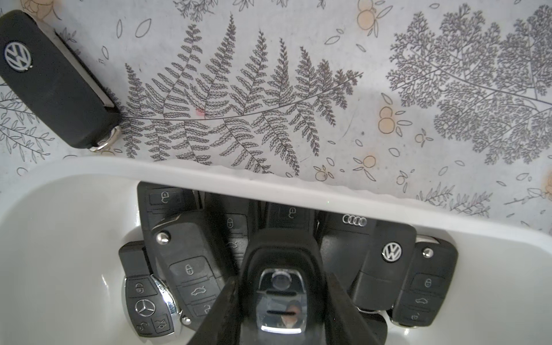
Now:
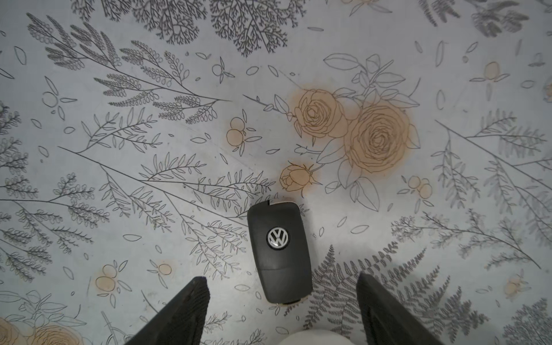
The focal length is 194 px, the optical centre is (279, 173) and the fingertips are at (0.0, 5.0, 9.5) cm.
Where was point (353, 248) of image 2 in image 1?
[151, 56]
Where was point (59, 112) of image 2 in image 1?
out of view
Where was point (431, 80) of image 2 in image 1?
out of view
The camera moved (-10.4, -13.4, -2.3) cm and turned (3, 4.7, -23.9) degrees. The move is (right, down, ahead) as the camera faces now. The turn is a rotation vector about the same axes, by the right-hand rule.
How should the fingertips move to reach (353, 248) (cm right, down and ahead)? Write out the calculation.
In image 1: (151, 56)
Lens distortion: small
Corrected for the turn = (151, 56) rotated by (-3, -4.7, 23.9) degrees = (191, 19)
Shift in y = 19 − 248 = -229 px
Pixels from centre = 19 − 173 = -154 px
Depth = (focal length × move down − pixels from centre × move ahead) / shift = (194 × (-13.4) − (-154) × (-2.3)) / (-229) = (-2599.6 − 354.2) / (-229) = -2953.8 / (-229) = 12.9 cm
Right of the camera ≈ 4.9 cm
Down from the camera ≈ 4.6 cm
Offset = (right, down, depth) − fingertips = (4.9, 4.6, 12.9) − (0.0, 5.0, 9.5) = (4.9, -0.4, 3.4) cm
Would the fingertips close on that exact spot? no
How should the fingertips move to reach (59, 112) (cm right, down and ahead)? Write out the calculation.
In image 1: out of view, so can't triangulate
Depth by eye ≈ 11.3 cm
Right of the camera ≈ -12.8 cm
Down from the camera ≈ -3.4 cm
Offset = (right, down, depth) − fingertips = (-12.8, -3.4, 11.3) − (0.0, 5.0, 9.5) = (-12.8, -8.4, 1.8) cm
Would the fingertips close on that exact spot? no
